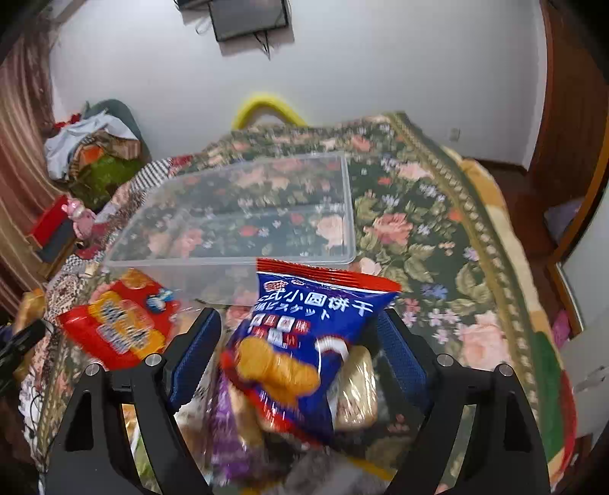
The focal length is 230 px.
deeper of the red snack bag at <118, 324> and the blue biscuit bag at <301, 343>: the red snack bag
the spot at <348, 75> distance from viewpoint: 102.8 centimetres
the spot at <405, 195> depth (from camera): 28.7 centimetres
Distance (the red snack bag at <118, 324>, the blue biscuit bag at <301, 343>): 13.6 centimetres
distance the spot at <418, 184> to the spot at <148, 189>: 94.9 centimetres
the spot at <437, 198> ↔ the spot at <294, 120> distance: 123.7 centimetres
